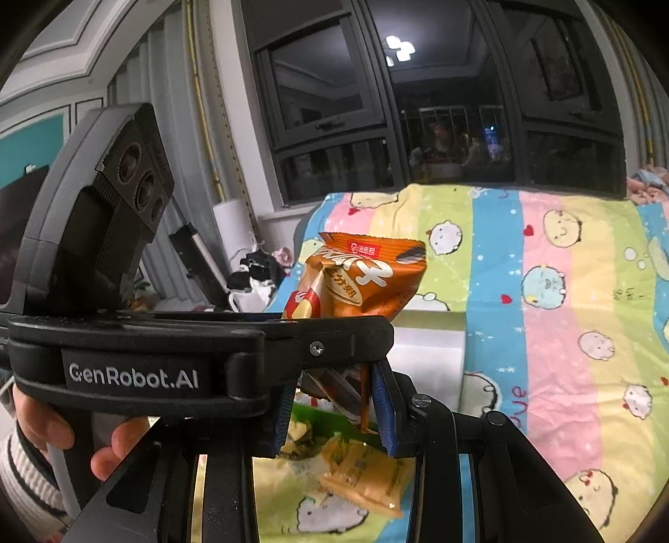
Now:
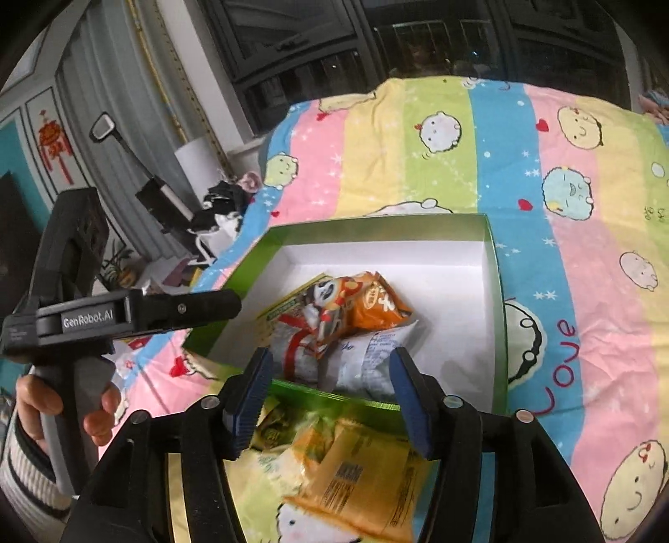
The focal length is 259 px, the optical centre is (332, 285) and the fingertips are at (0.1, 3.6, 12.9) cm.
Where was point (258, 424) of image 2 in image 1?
[292, 433]
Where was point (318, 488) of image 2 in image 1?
[341, 471]
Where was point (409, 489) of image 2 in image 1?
[398, 477]
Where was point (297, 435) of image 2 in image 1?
[324, 446]
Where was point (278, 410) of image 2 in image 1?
[310, 432]
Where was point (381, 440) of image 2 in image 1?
[379, 452]
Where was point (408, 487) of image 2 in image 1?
[397, 475]
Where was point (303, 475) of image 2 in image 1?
[328, 469]
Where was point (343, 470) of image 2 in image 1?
[356, 463]
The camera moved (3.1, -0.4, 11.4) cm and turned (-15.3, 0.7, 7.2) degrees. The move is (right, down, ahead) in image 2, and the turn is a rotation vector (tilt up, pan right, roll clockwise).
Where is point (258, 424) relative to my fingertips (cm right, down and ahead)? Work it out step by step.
Same point in image 1: (292, 433)
Lens distortion: too large to triangulate
Depth ≈ 16.9 cm
Right of the camera ≈ -5.5 cm
Down from the camera ≈ 10.4 cm
From the fingertips = (right, down, depth) - fingertips = (-5.5, 10.4, 16.9) - (0.1, 3.6, 12.9) = (-5.6, 6.8, 4.0) cm
Between the fingers? no
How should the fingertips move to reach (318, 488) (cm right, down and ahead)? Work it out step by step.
Same point in image 1: (341, 471)
Lens distortion: large, but it has little effect on this depth
With the camera's turn undone = (341, 471) rotated by (15.3, -0.7, -7.2) degrees = (353, 379)
Parallax in y = 379 - 488 = -109 px
Pixels from centre = 379 - 285 = 94 px
Depth = (focal length * move down - pixels from centre * move ahead) / parallax = (259 * (-0.4) - 94 * 11.4) / (-109) = (-103.6 - 1071.6) / (-109) = -1175.2 / (-109) = 10.8 cm
Right of the camera ≈ -0.7 cm
Down from the camera ≈ 11.0 cm
From the fingertips = (right, down, depth) - fingertips = (-0.7, 11.0, 10.8) - (0.1, 3.6, 12.9) = (-0.8, 7.4, -2.1) cm
Between the fingers? no
